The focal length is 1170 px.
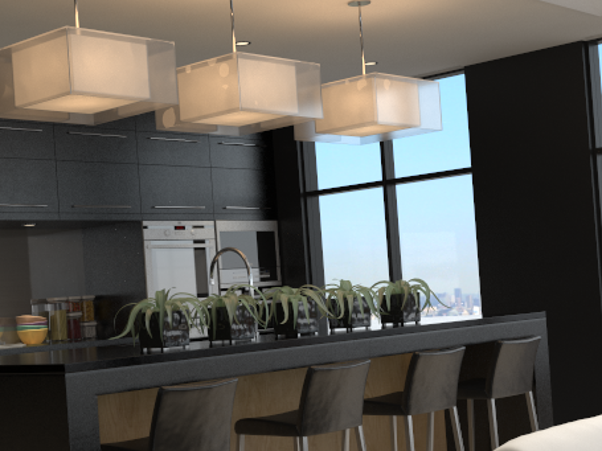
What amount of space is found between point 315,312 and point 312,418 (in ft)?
2.11

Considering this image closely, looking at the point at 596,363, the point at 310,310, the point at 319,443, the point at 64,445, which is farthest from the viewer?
the point at 596,363

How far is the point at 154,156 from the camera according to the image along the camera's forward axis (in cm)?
836

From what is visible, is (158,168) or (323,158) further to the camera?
(323,158)

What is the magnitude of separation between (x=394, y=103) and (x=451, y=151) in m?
2.58

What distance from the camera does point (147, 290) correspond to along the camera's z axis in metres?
8.19

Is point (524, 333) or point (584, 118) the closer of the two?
point (524, 333)

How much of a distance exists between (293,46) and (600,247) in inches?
92.0

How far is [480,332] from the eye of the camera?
5676 mm

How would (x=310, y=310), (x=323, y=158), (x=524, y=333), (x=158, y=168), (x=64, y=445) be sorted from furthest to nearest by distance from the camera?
(x=323, y=158)
(x=158, y=168)
(x=524, y=333)
(x=310, y=310)
(x=64, y=445)

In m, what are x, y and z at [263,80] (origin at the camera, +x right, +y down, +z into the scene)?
(-0.16, -0.63, 5.12)

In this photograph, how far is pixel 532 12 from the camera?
21.9 ft

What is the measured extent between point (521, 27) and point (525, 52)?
797 mm

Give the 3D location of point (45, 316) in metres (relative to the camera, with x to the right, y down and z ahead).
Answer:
(-1.84, 0.66, 8.34)

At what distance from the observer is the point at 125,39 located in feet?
14.9

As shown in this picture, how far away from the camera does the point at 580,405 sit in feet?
24.8

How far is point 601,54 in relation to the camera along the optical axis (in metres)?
7.59

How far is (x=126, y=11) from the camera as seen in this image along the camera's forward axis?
19.5 ft

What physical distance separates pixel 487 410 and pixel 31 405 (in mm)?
2991

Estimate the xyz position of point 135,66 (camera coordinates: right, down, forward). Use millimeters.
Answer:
(-646, -618, 4565)

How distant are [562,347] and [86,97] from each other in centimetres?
419

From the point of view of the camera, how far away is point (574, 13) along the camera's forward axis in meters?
6.81

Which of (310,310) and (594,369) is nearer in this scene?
(310,310)
